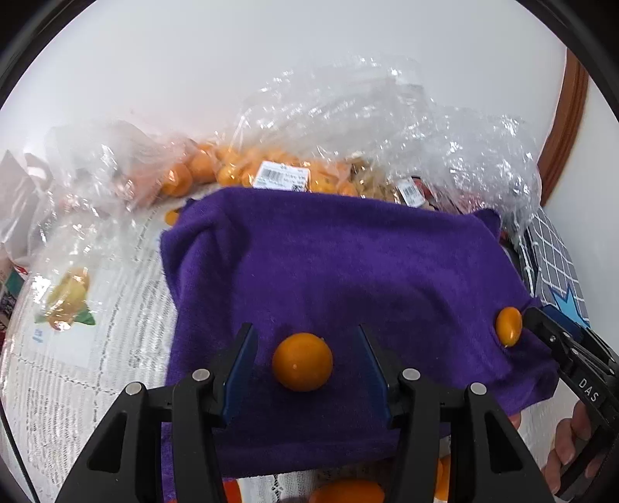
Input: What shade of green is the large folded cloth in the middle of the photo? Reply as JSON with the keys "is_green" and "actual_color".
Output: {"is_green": false, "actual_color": "purple"}
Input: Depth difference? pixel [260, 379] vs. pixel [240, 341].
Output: 3.3 cm
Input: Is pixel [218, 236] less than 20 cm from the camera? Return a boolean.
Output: True
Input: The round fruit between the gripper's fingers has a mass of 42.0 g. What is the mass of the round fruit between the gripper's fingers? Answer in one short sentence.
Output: Its mass is 42.0 g.
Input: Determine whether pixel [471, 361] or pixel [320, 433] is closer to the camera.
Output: Pixel [320, 433]
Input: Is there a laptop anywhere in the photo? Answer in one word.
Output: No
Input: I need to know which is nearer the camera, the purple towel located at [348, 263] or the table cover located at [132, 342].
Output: The table cover
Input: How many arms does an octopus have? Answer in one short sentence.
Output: An octopus has eight arms.
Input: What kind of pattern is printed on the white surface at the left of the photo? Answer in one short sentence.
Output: It is covered in rows of small dark print, like a newspaper page.
